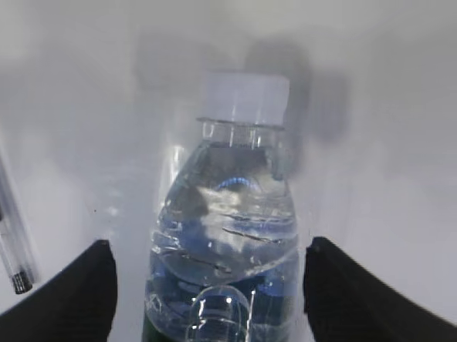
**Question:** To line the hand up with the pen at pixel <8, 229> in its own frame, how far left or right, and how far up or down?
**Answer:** Shift 9.6 centimetres to the left and 3.0 centimetres down.

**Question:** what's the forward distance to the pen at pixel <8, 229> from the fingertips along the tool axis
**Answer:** About 6.0 centimetres along the axis.

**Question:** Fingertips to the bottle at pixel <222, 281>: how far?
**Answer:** Distance is 1.4 centimetres.

